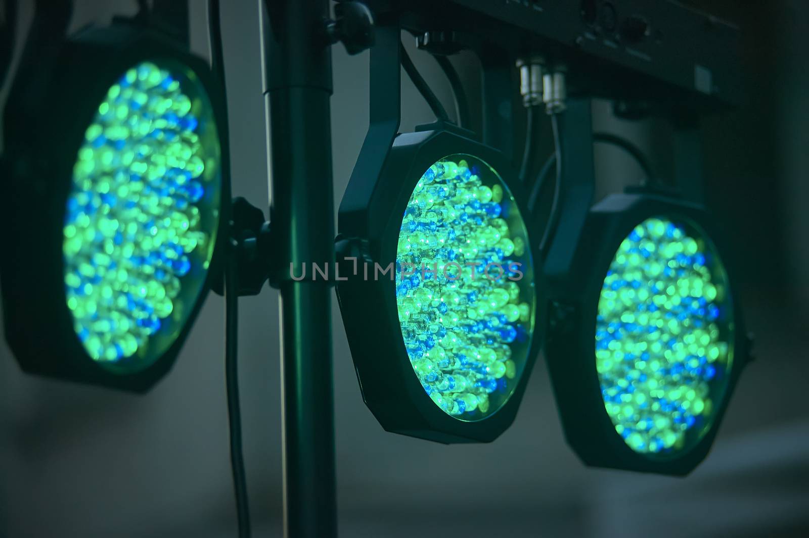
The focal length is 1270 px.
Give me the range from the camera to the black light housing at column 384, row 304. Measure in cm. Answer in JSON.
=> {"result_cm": 77.1}
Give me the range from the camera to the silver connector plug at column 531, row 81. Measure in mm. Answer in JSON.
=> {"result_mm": 951}
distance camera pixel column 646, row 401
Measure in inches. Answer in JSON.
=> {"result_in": 39.4}
